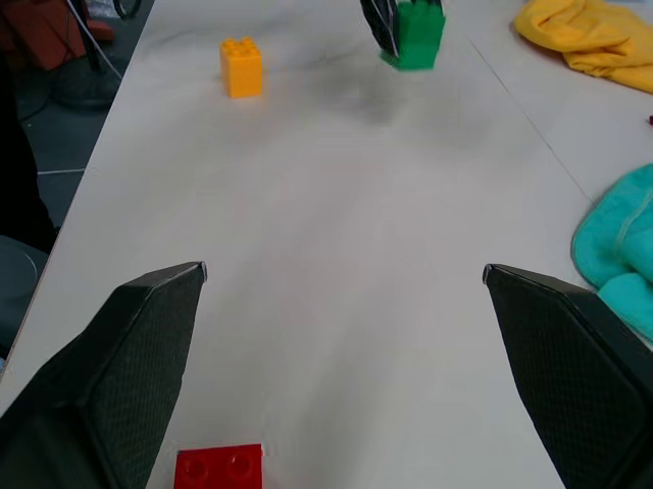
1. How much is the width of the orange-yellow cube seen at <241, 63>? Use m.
0.035 meters.
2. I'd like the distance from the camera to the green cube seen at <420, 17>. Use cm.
28.5 centimeters.
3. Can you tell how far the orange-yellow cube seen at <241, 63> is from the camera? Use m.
0.341 meters.
